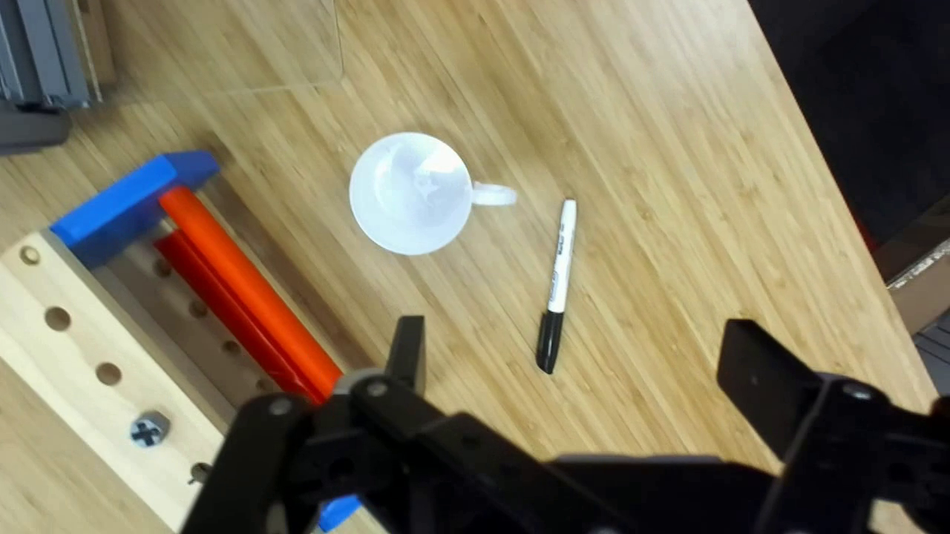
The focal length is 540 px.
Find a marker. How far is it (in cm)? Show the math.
Position in the image: (549, 338)
Endpoints: (543, 370), (573, 200)
Size in the image = sqrt((573 - 543)^2 + (370 - 200)^2) = 173 px
Physical size ≈ 13.6 cm
Depth = focal length * physical size / size in the image = 540 * 13.6 / 173 = 42.5 cm
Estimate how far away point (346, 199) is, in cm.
40.3
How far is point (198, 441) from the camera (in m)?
0.317
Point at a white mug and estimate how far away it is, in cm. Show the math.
Position in the image: (413, 191)
Endpoints: (359, 158), (462, 228)
Size in the image = sqrt((462 - 359)^2 + (228 - 158)^2) = 125 px
Physical size ≈ 7.3 cm
Depth = focal length * physical size / size in the image = 540 * 7.3 / 125 = 31.5 cm
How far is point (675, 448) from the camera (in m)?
0.463
